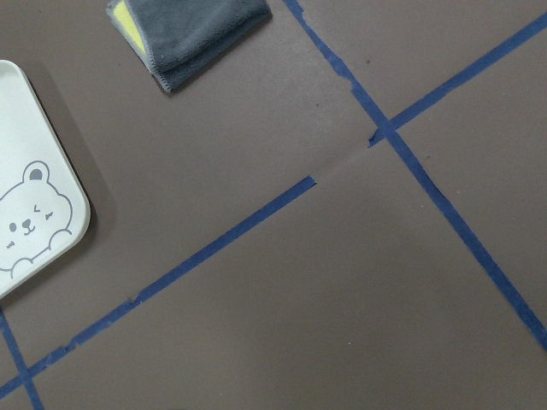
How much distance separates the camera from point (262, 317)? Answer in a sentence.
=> The camera sees point (262, 317) at a depth of 324 millimeters.
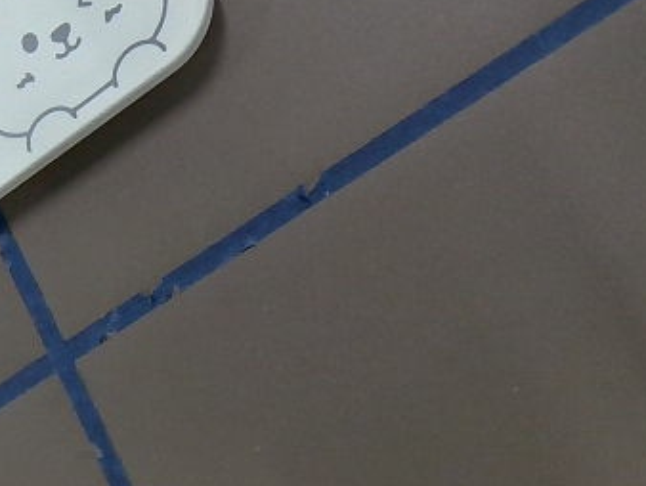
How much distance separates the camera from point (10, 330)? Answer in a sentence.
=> The camera sees point (10, 330) at a depth of 389 millimeters.
